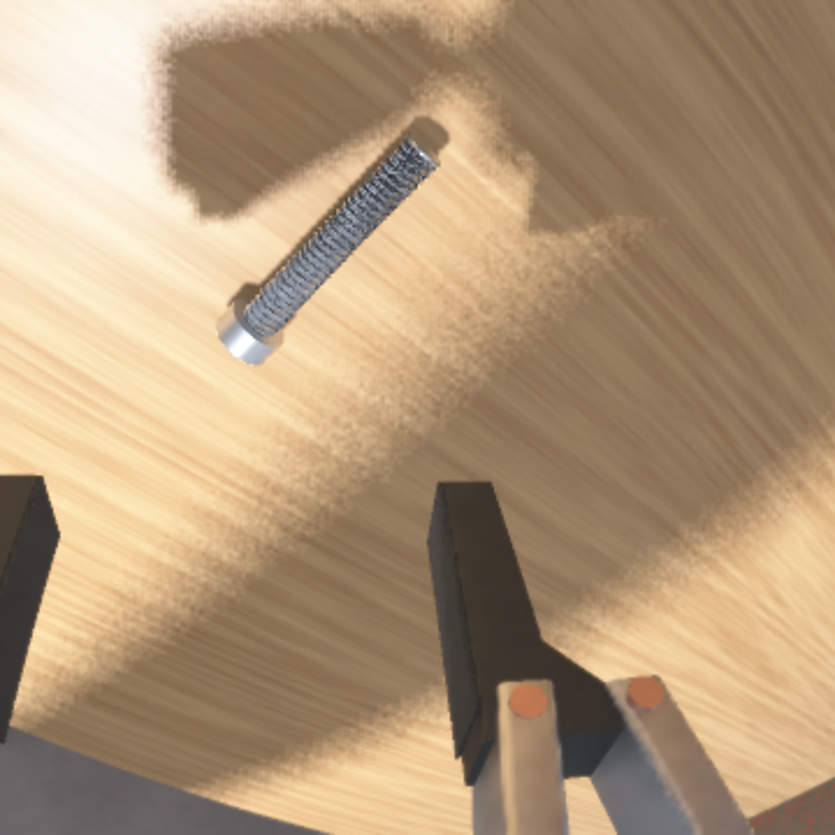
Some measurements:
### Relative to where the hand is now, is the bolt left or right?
Right.

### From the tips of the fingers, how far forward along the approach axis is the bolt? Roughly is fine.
About 7 centimeters.

